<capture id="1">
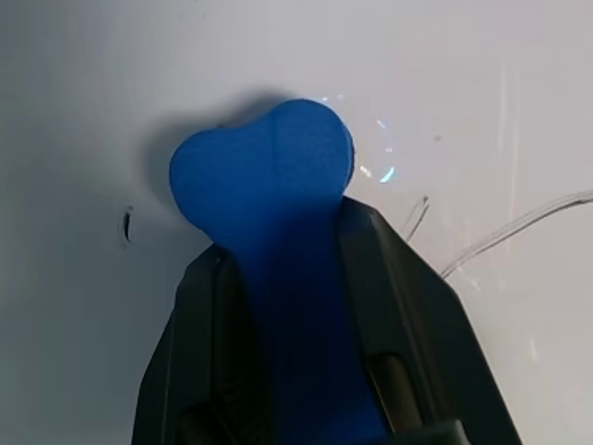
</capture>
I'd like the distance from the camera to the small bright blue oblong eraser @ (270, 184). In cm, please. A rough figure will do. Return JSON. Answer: {"result_cm": 12}
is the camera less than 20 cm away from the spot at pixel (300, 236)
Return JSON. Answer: {"result": true}
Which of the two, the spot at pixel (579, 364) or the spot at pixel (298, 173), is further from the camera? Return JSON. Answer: {"result": "spot at pixel (579, 364)"}
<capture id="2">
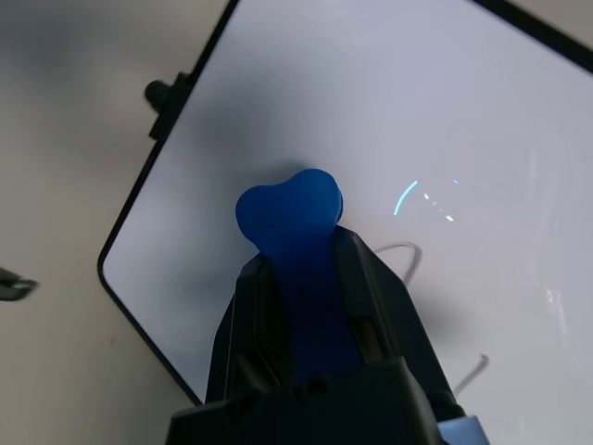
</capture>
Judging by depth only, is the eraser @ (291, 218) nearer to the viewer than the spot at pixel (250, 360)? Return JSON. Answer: {"result": false}
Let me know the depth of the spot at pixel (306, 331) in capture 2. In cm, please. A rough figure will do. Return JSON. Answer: {"result_cm": 12}
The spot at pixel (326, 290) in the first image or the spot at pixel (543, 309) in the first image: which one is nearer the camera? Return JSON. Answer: {"result": "spot at pixel (326, 290) in the first image"}
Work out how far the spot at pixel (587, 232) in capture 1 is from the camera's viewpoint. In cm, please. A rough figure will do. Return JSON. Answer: {"result_cm": 15}
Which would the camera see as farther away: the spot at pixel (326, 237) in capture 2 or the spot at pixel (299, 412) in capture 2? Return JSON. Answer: {"result": "spot at pixel (326, 237) in capture 2"}
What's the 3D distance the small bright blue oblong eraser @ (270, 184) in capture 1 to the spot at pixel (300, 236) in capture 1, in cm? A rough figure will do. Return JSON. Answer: {"result_cm": 1}
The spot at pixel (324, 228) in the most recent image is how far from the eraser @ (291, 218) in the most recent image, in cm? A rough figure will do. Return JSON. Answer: {"result_cm": 1}
